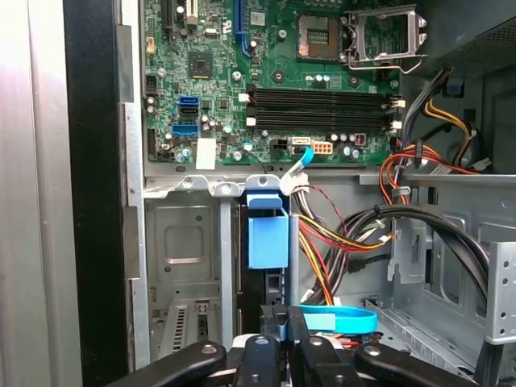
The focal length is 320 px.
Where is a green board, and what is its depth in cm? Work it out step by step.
Position in the image: (268, 16)
Edge pixels: (157, 81), (395, 81)
Apparent size = 395 - 157 = 238 px
Real size ≈ 22.9 cm
Distance from the camera = focal length × real size / apparent size = 320 × 22.9 / 238 = 30.8 cm
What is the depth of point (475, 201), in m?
0.233
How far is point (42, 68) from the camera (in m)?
0.279
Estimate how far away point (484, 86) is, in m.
0.344
